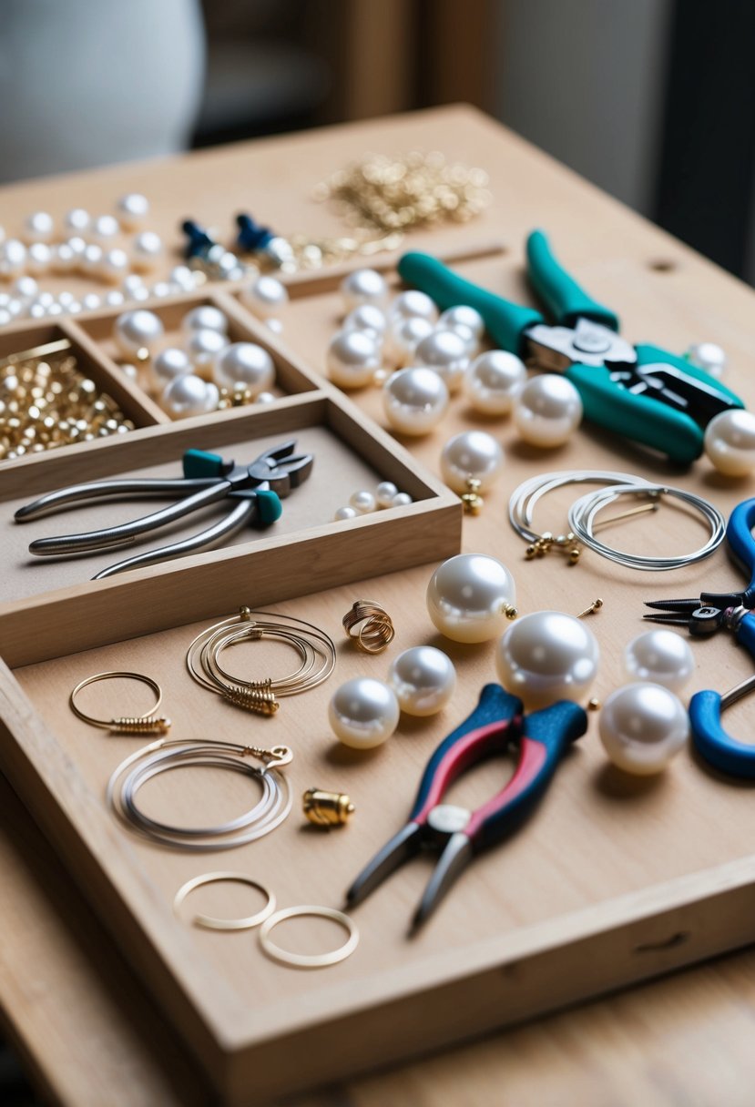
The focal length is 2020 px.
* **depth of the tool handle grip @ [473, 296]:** 922 mm
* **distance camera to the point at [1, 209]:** 1059 mm
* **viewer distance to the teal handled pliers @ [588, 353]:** 872 mm
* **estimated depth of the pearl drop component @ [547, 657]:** 678 mm
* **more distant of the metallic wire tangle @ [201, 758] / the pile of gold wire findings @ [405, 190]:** The pile of gold wire findings
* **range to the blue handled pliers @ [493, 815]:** 638 mm
